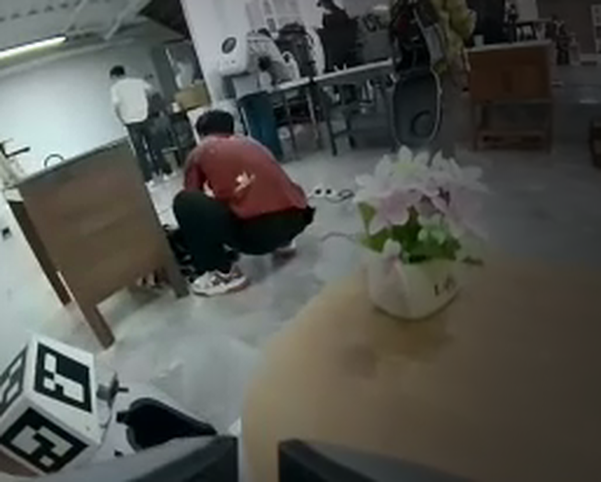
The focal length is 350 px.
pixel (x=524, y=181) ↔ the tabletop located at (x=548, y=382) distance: 2.10 m.
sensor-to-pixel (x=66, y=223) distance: 1.16 m.
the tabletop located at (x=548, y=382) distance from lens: 0.31 m.
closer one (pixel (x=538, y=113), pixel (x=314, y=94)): Pixel (x=538, y=113).
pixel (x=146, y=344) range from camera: 1.33 m.
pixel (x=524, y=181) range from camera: 2.02 m.
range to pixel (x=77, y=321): 1.64 m.
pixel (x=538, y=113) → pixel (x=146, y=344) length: 3.08 m.
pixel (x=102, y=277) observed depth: 1.28 m.
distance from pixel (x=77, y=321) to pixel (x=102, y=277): 0.60 m.
